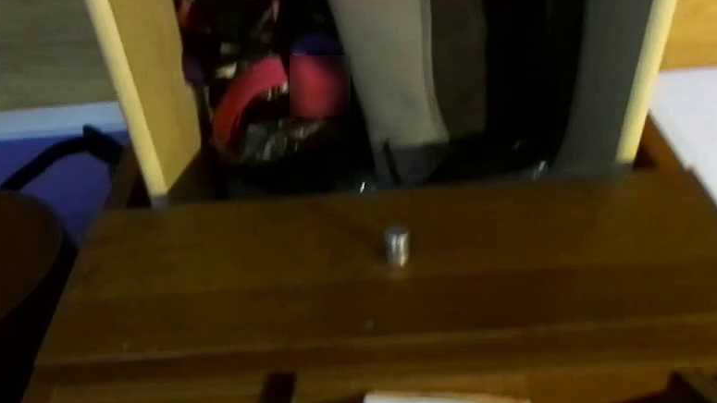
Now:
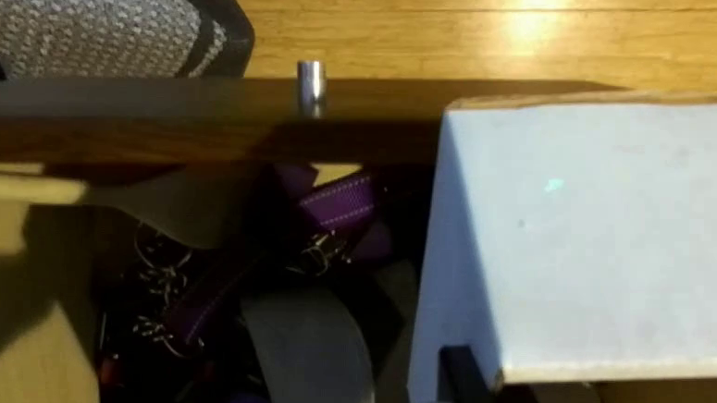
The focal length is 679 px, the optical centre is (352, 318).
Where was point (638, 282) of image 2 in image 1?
out of view
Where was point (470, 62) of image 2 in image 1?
out of view
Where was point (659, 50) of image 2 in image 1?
out of view
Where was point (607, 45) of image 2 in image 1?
out of view
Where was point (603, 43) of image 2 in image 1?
out of view
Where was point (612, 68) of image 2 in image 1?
out of view
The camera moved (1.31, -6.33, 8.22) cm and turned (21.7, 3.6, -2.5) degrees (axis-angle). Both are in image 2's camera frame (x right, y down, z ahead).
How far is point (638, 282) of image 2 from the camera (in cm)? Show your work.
In image 1: out of view, so can't triangulate
Depth ≈ 14.3 cm
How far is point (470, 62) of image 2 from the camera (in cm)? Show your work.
In image 1: out of view, so can't triangulate
Depth ≈ 111.2 cm
